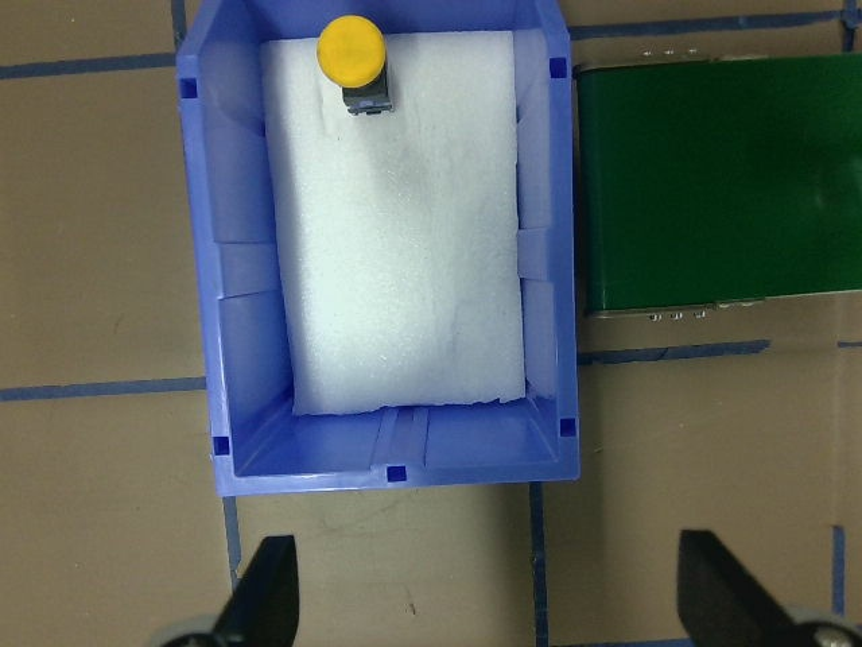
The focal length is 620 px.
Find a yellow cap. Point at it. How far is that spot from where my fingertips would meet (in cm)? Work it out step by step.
Where the fingertips would meet: at (483, 549), depth ≈ 16.0 cm
Yellow cap: at (352, 47), depth ≈ 34.2 cm
Forward = object depth - fingertip depth = 34.2 - 16.0 = 18.2 cm
Right of the fingertips ≈ -5.8 cm
Down from the fingertips ≈ -21.0 cm
Straight-line distance = sqrt(forward^2 + right^2 + down^2) = sqrt(18.2^2 + (-5.8)^2 + (-21.0)^2) = 28.4 cm
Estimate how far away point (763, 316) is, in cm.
46.9
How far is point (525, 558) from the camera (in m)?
0.490
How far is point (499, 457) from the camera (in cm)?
35.1
